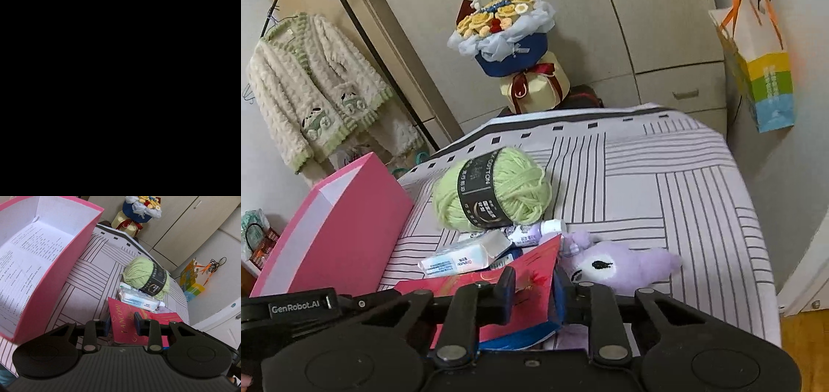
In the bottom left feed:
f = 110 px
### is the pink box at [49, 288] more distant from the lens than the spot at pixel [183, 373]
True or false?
true

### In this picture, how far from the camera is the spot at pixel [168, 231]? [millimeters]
806 mm

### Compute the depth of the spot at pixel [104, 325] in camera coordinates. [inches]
4.2 in

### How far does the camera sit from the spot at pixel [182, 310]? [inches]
14.7 in

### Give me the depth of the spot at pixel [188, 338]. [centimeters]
6.2 cm

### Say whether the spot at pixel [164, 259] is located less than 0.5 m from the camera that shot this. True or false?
false

